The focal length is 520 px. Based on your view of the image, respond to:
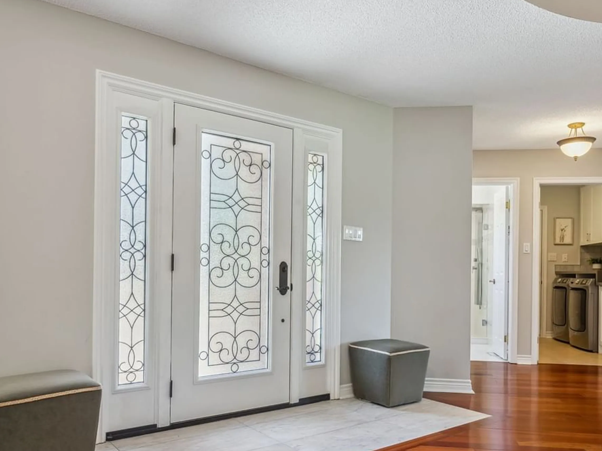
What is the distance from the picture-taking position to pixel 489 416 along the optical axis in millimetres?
3572

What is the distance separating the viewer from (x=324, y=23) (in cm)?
303

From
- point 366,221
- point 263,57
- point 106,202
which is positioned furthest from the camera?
point 366,221

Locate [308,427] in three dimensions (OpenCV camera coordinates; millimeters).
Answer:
(50, 1301, 3291)

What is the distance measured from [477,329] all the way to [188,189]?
16.5 ft

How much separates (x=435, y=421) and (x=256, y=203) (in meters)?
1.93

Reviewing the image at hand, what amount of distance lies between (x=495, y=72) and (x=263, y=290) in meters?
2.22

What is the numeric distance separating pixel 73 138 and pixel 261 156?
1250 mm

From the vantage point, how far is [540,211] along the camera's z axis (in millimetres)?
6169

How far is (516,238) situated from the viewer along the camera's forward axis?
576 centimetres

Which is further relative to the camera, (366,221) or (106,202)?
(366,221)

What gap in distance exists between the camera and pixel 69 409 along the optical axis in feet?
7.94

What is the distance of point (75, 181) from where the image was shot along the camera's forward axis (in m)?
2.92

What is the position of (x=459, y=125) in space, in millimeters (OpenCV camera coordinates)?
(1339, -837, 4434)

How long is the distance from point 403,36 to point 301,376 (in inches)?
95.9

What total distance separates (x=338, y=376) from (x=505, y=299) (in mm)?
2672

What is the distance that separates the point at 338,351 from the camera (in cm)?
404

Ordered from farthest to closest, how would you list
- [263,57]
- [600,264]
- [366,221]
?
[600,264] → [366,221] → [263,57]

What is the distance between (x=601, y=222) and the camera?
695 centimetres

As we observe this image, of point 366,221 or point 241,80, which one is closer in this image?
point 241,80

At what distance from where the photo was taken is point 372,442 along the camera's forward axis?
119 inches

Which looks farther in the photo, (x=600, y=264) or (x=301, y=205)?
(x=600, y=264)

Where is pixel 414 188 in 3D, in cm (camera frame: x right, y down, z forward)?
(98, -31, 447)
